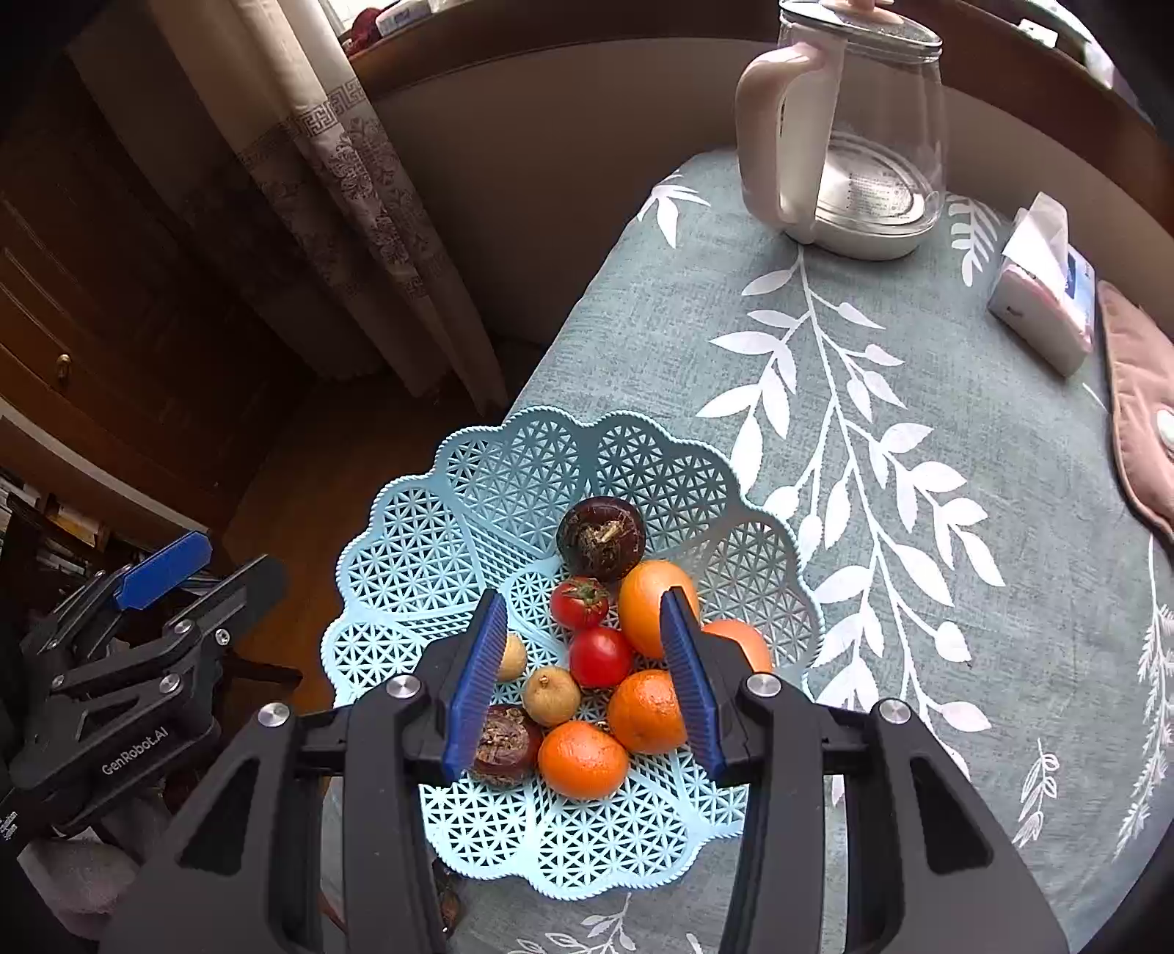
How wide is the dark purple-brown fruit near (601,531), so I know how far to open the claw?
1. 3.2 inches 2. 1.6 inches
2
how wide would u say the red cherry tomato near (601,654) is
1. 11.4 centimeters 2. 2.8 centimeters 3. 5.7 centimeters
2
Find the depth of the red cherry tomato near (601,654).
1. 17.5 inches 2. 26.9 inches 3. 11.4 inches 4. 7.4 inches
4
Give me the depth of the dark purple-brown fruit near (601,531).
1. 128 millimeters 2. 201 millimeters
2
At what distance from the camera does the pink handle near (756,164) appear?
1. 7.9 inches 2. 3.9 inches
1
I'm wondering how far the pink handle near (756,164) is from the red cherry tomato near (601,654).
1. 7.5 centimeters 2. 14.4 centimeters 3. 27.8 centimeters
3
